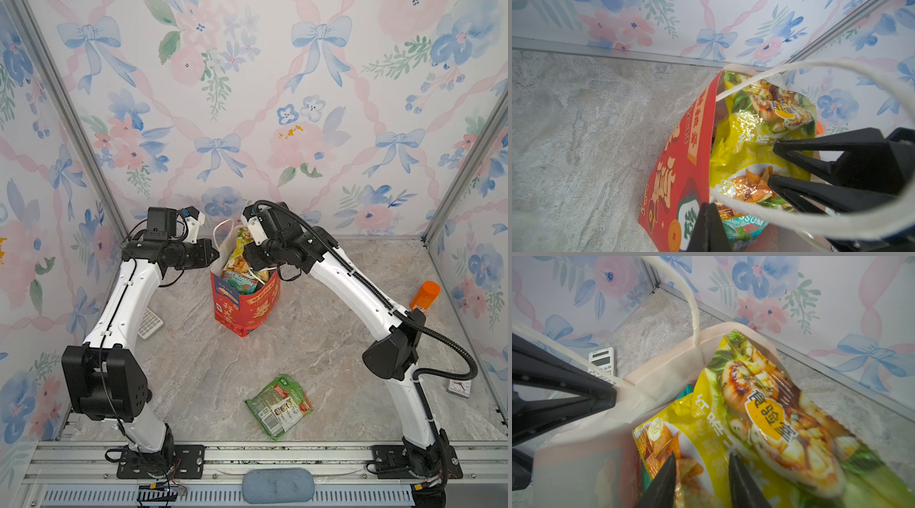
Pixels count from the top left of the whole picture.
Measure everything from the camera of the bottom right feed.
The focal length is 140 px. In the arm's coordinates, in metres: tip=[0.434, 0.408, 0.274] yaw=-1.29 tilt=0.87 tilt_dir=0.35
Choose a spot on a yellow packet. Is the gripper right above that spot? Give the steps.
Yellow packet: at (704, 430)
Where the gripper would land: (701, 462)
Gap right in the image ~ 0.002 m
Gap up in the image ~ 0.019 m
Image right, in the arm's axes = (cos(yaw), sin(yaw)) = (cos(-1.29), sin(-1.29)) = (0.277, -0.961)
Image up, in the arm's axes = (-sin(yaw), cos(yaw)) = (0.961, 0.277)
Move = gap right * image right + gap up * image up = 0.002 * (0.277, -0.961) + 0.019 * (0.961, 0.277) = (0.019, 0.003) m
Goal = tip + move = (0.434, 0.408) + (0.019, 0.003) = (0.453, 0.411) m
Length of the move = sqrt(0.019**2 + 0.003**2) = 0.019 m
Lined up (within 0.02 m)? 0.019 < 0.02, so yes
